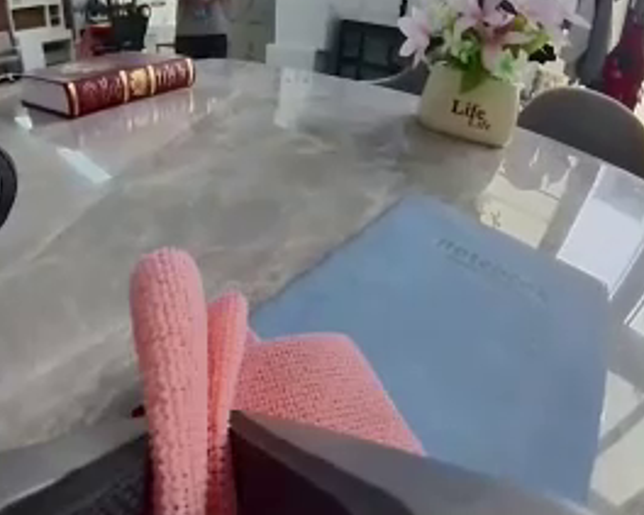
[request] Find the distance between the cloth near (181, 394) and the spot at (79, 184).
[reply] 9.4 inches
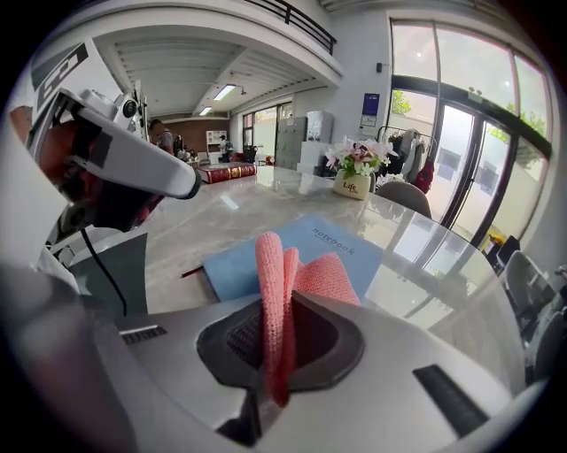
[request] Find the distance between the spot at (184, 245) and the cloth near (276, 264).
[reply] 6.4 inches
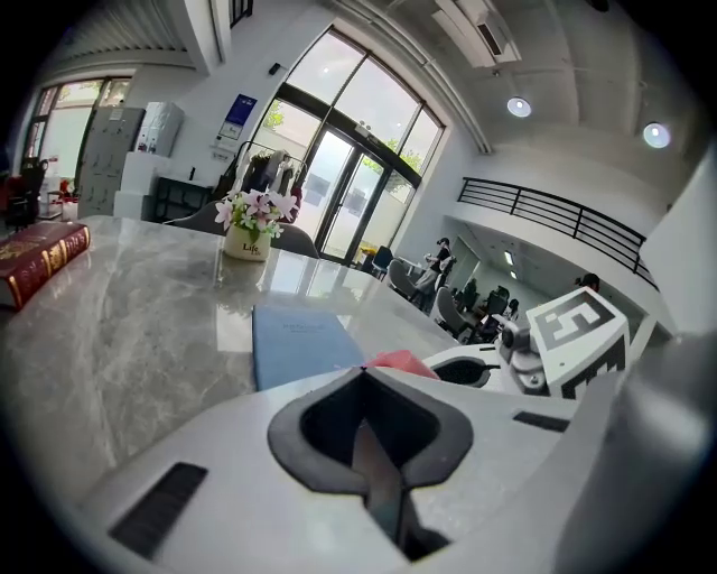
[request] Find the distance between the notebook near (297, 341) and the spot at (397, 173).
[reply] 162.4 inches
